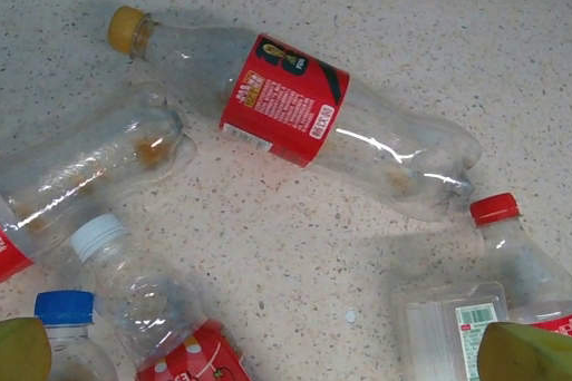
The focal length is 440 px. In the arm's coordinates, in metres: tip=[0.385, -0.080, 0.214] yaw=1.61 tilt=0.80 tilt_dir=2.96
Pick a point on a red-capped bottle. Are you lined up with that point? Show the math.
Red-capped bottle: pixel (544, 298)
Spot straight below the gripper: (203, 330)
Error right in the image ≈ 0.218 m
Error up in the image ≈ 0.019 m
Image right, in the arm's axes = (cos(yaw), sin(yaw)) = (cos(1.61), sin(1.61)) = (-0.039, 0.999)
Image up, in the arm's axes = (-sin(yaw), cos(yaw)) = (-0.999, -0.039)
Move = error right * image right + error up * image up = 0.218 * (-0.039, 0.999) + 0.019 * (-0.999, -0.039) = (-0.027, 0.217) m
Goal = tip + move = (0.385, -0.080) + (-0.027, 0.217) = (0.358, 0.137) m
Length of the move = sqrt((-0.027)^2 + 0.217^2) = 0.219 m
Lined up (within 0.02 m)? 0.219 >= 0.02, so no
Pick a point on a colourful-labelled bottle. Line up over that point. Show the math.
Colourful-labelled bottle: pixel (272, 96)
Spot straight below the gripper: (203, 330)
Error right in the image ≈ 0.033 m
Error up in the image ≈ 0.134 m
Image right, in the arm's axes = (cos(yaw), sin(yaw)) = (cos(1.61), sin(1.61)) = (-0.039, 0.999)
Image up, in the arm's axes = (-sin(yaw), cos(yaw)) = (-0.999, -0.039)
Move = error right * image right + error up * image up = 0.033 * (-0.039, 0.999) + 0.134 * (-0.999, -0.039) = (-0.135, 0.028) m
Goal = tip + move = (0.385, -0.080) + (-0.135, 0.028) = (0.250, -0.052) m
Length of the move = sqrt((-0.135)^2 + 0.028^2) = 0.138 m
Lined up already (within 0.02 m)? 0.138 >= 0.02, so no
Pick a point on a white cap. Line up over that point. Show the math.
White cap: pixel (106, 227)
Spot straight below the gripper: (203, 330)
Error right in the image ≈ -0.057 m
Error up in the image ≈ 0.055 m
Image right, in the arm's axes = (cos(yaw), sin(yaw)) = (cos(1.61), sin(1.61)) = (-0.039, 0.999)
Image up, in the arm's axes = (-sin(yaw), cos(yaw)) = (-0.999, -0.039)
Move = error right * image right + error up * image up = -0.057 * (-0.039, 0.999) + 0.055 * (-0.999, -0.039) = (-0.053, -0.059) m
Goal = tip + move = (0.385, -0.080) + (-0.053, -0.059) = (0.332, -0.139) m
Length of the move = sqrt((-0.053)^2 + (-0.059)^2) = 0.079 m
Lined up already (within 0.02 m)? 0.079 >= 0.02, so no
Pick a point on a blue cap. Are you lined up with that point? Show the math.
Blue cap: pixel (61, 308)
Spot straight below the gripper: (203, 330)
Error right in the image ≈ -0.076 m
Error up in the image ≈ 0.011 m
Image right, in the arm's axes = (cos(yaw), sin(yaw)) = (cos(1.61), sin(1.61)) = (-0.039, 0.999)
Image up, in the arm's axes = (-sin(yaw), cos(yaw)) = (-0.999, -0.039)
Move = error right * image right + error up * image up = -0.076 * (-0.039, 0.999) + 0.011 * (-0.999, -0.039) = (-0.008, -0.076) m
Goal = tip + move = (0.385, -0.080) + (-0.008, -0.076) = (0.377, -0.156) m
Length of the move = sqrt((-0.008)^2 + (-0.076)^2) = 0.076 m
Lined up (within 0.02 m)? 0.076 >= 0.02, so no
